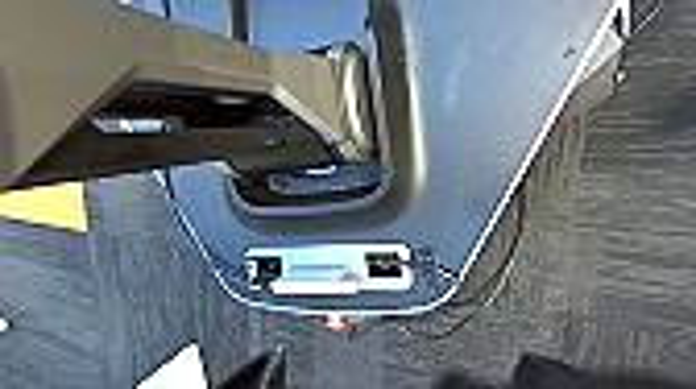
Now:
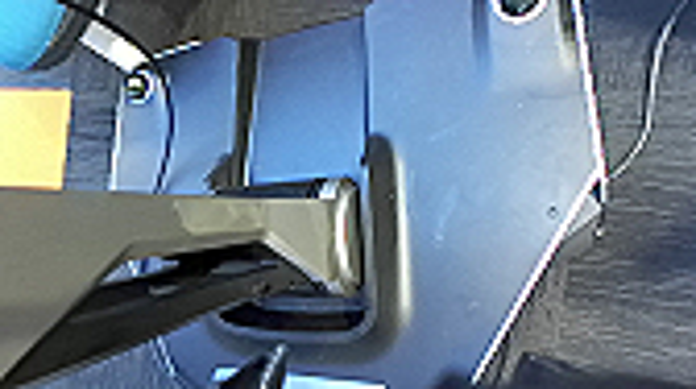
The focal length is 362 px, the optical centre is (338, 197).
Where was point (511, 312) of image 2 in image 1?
[524, 163]
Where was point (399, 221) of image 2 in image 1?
[410, 84]
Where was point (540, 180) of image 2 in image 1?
[557, 18]
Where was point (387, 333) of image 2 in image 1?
[404, 196]
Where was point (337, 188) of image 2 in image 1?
[342, 53]
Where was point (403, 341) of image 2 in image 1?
[420, 203]
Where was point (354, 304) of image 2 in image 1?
[370, 177]
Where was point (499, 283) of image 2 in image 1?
[512, 134]
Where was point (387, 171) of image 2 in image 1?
[395, 35]
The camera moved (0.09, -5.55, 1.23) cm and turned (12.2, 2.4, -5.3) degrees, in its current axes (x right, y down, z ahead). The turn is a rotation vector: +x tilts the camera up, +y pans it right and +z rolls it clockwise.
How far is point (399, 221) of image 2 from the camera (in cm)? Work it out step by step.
Same point in image 1: (410, 84)
Lens distortion: small
Corrected for the turn = (410, 84) rotated by (-12.2, -2.4, 5.3) degrees = (398, 171)
Shift in y = 171 - 221 = -50 px
Pixels from centre = 171 - 197 = -26 px
Depth = (focal length * move down - pixels from centre * move ahead) / shift = (362 * (-5.55) - (-26) * 1.23) / (-50) = (-2009.1 - (-31.98)) / (-50) = -1977.12 / (-50) = 39.5 cm
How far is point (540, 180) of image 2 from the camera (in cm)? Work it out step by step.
Same point in image 1: (557, 18)
Lens distortion: small
Corrected for the turn = (557, 18) rotated by (-12.2, -2.4, 5.3) degrees = (533, 127)
Shift in y = 127 - 180 = -53 px
Pixels from centre = 127 - 197 = -70 px
Depth = (focal length * move down - pixels from centre * move ahead) / shift = (362 * (-5.55) - (-70) * 1.23) / (-53) = (-2009.1 - (-86.1)) / (-53) = -1923 / (-53) = 36.3 cm
